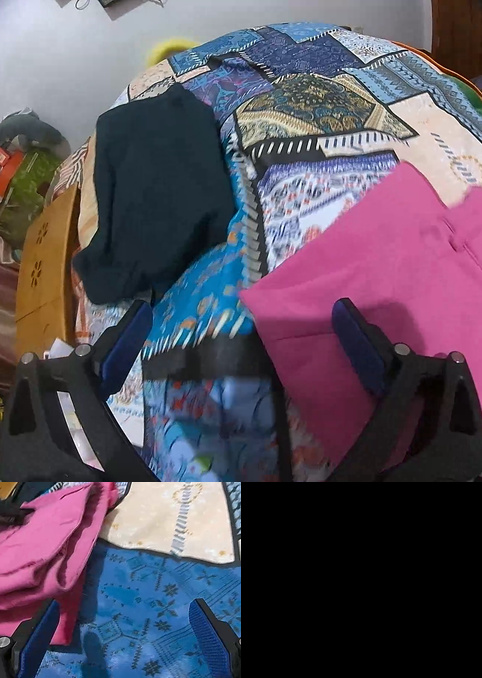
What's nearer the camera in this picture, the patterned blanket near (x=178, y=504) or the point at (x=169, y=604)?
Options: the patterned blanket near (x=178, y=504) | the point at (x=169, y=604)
the point at (x=169, y=604)
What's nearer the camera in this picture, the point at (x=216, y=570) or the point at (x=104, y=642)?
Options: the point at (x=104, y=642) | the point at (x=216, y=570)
the point at (x=104, y=642)
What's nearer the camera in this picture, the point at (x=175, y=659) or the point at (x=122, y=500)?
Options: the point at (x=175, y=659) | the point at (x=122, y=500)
the point at (x=175, y=659)
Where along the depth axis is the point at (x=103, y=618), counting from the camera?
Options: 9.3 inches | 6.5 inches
6.5 inches
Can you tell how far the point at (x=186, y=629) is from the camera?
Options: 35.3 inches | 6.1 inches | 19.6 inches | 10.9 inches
6.1 inches
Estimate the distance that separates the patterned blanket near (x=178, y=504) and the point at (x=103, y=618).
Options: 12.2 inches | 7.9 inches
7.9 inches
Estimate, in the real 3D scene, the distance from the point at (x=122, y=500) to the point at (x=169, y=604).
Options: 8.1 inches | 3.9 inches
8.1 inches
